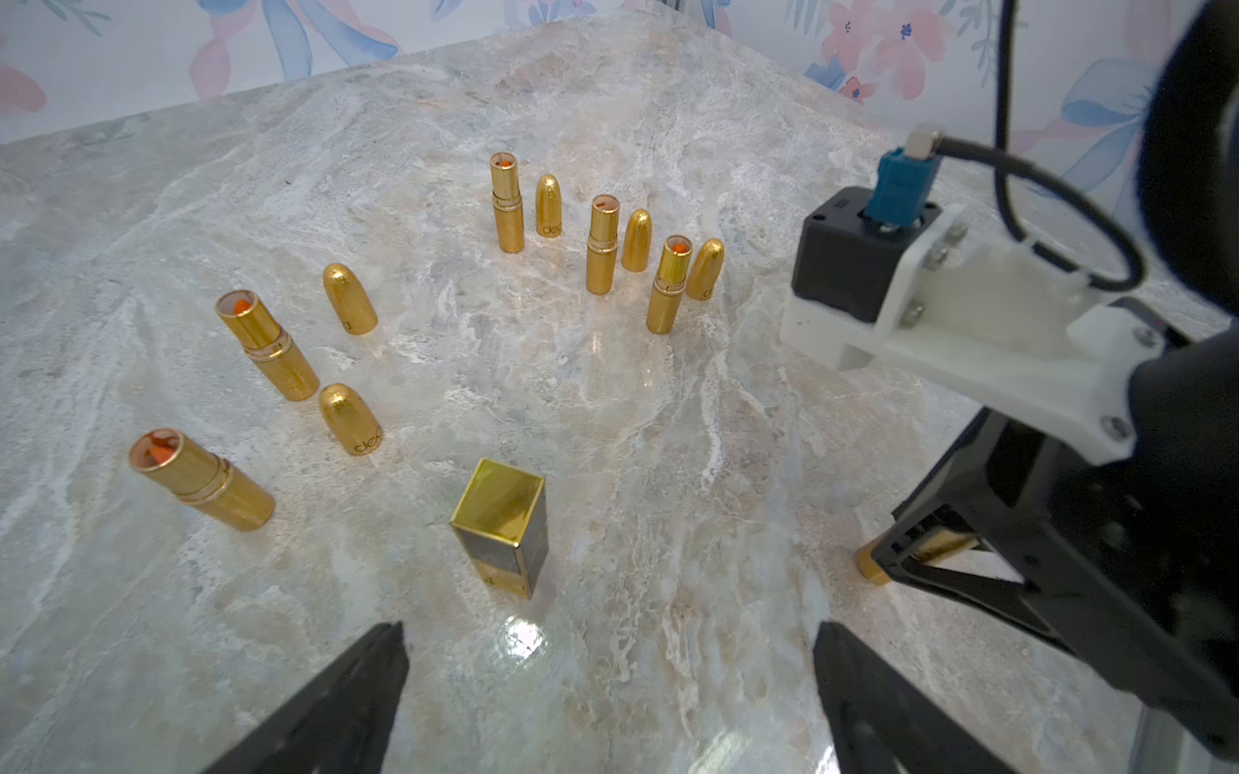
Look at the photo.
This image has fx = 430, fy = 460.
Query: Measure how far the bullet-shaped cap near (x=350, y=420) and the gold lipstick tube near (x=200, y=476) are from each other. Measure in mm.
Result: ~55 mm
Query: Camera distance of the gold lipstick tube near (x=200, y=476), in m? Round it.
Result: ~0.16 m
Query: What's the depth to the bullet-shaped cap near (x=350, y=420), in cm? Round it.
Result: ~20 cm
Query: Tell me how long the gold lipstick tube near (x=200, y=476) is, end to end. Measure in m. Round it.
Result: ~0.06 m
